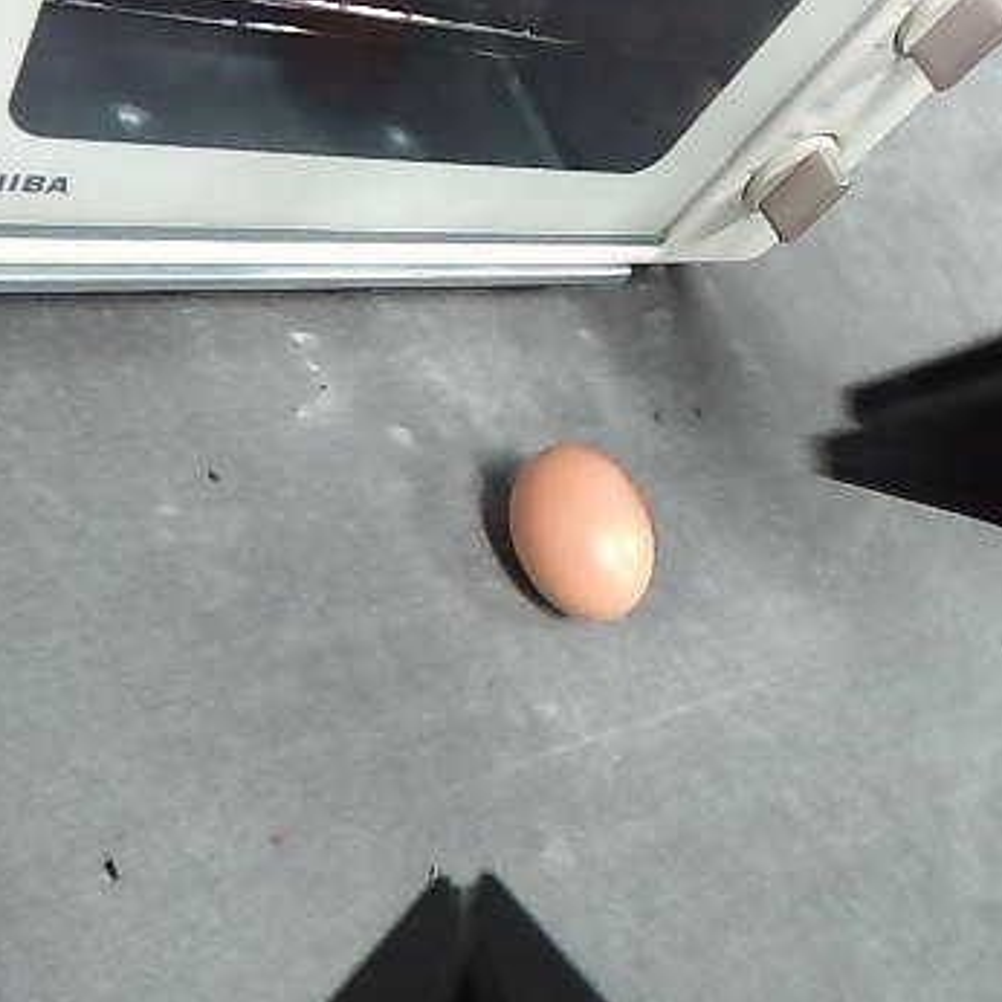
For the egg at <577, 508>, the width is 5 centimetres.
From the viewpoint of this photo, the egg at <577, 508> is 41 centimetres away.
